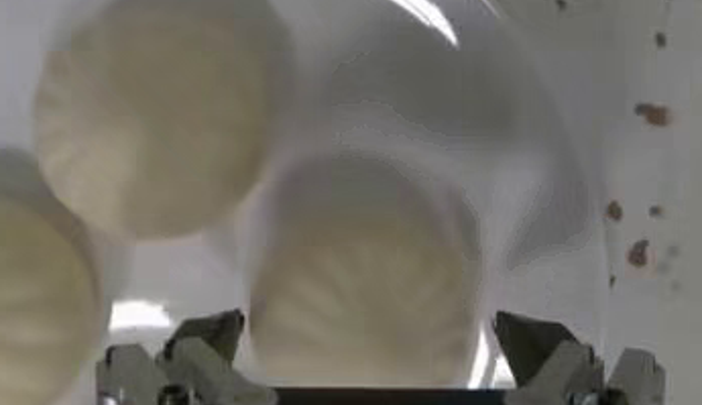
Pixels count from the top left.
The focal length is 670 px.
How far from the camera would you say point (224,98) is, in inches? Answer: approx. 8.8 in
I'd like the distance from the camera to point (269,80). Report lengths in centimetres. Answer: approx. 23.8 cm
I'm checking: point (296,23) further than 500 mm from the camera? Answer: no
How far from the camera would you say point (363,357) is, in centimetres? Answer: approx. 24.0 cm
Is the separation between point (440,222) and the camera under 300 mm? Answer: yes
